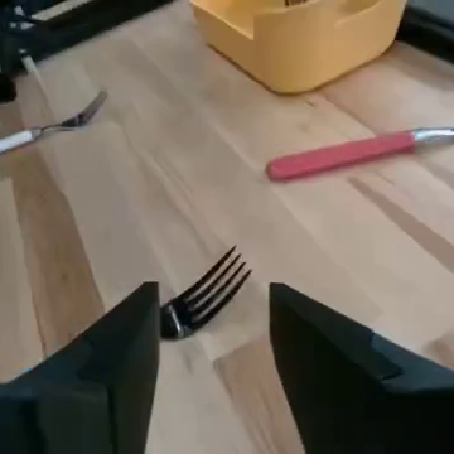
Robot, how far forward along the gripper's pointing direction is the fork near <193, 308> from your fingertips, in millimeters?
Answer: It's 110 millimeters.
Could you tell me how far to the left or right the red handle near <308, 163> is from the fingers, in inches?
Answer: Estimate: 3.1 inches to the right.
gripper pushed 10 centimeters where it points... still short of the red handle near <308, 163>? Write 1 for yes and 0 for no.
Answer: 1
